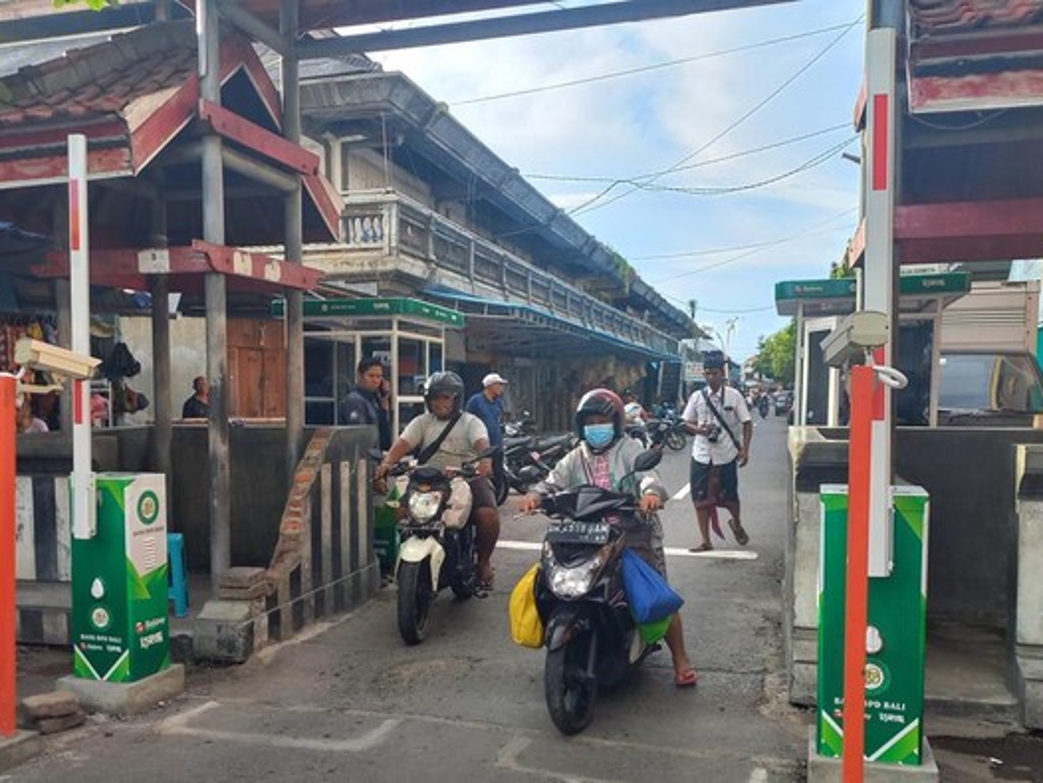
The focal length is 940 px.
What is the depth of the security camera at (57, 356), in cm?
432.0
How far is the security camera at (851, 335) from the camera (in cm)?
313.5
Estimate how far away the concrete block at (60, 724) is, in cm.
455.5
